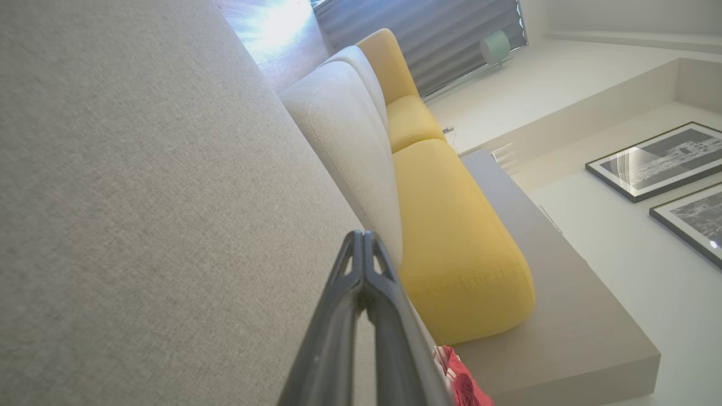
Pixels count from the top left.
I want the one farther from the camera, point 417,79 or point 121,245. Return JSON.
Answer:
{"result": "point 417,79"}
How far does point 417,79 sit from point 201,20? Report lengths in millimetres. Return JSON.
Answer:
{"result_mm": 3620}
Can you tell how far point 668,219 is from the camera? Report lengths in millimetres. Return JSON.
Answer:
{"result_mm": 1137}
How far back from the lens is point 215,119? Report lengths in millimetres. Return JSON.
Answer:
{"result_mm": 240}
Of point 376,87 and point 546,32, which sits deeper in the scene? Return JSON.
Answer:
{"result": "point 546,32"}
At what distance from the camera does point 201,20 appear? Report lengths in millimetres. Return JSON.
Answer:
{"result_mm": 296}
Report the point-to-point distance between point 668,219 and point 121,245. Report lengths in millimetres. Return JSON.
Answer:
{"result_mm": 1778}
